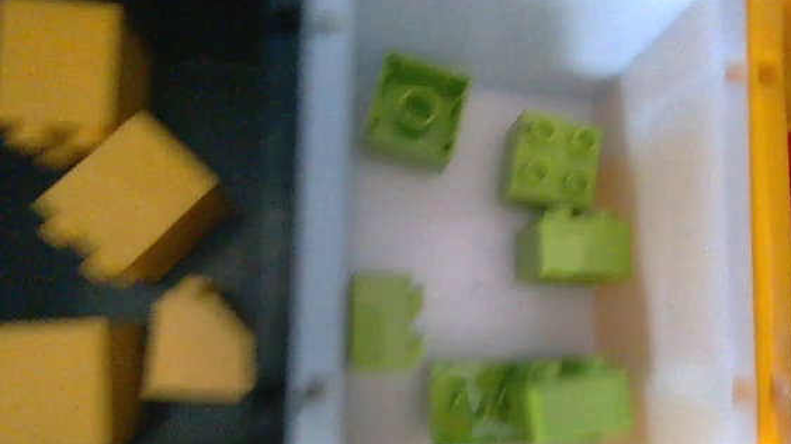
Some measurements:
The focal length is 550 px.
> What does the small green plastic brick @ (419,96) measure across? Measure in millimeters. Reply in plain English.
Measured across, the small green plastic brick @ (419,96) comes to 31 mm.
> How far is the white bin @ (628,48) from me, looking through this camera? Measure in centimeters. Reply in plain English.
Seen from the camera, the white bin @ (628,48) lies at a depth of 18.6 cm.
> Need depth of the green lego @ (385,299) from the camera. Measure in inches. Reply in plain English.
The green lego @ (385,299) lies at roughly 6.9 in from the camera.
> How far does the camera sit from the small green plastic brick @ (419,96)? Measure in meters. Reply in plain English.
The distance from the camera to the small green plastic brick @ (419,96) is 0.192 m.
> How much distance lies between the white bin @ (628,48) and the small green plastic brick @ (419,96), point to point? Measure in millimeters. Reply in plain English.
The real-world distance between the white bin @ (628,48) and the small green plastic brick @ (419,96) is approximately 74 mm.
